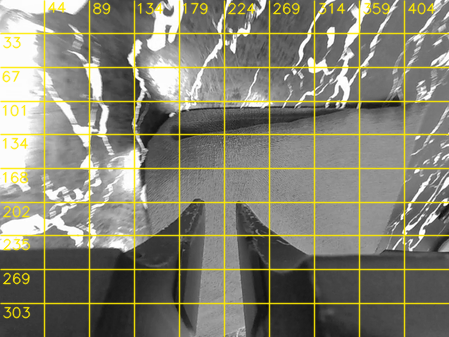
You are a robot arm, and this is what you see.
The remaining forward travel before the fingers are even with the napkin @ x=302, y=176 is 6.2 centimeters.
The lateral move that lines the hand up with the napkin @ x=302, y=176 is 6.5 centimeters to the right.
